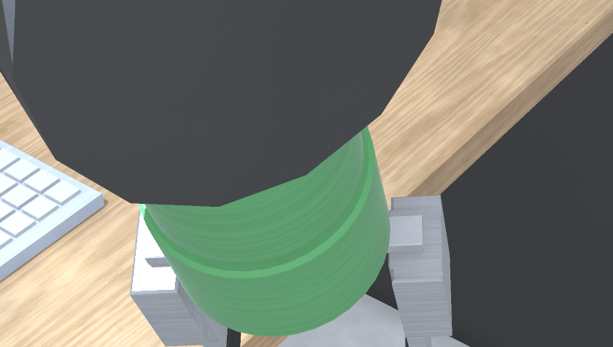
If I'm looking through this camera, how far away is the point at (13,196)?
A. 784 mm
B. 473 mm
=> A. 784 mm
Could you tell me how far apart the point at (13,196) and the point at (191,298) really are?
A. 1987 mm
B. 665 mm
C. 1149 mm
D. 385 mm
=> D. 385 mm
how far away is the point at (219,333) from the camera in this shot
A. 1781 mm
B. 267 mm
C. 503 mm
D. 946 mm
=> C. 503 mm
Depth-wise, which is further back, the point at (87,258) or the point at (191,298)?
A. the point at (191,298)
B. the point at (87,258)
=> B. the point at (87,258)
Looking at this photo, what's the depth of the point at (607,95)?
A. 1275 mm
B. 2229 mm
=> A. 1275 mm
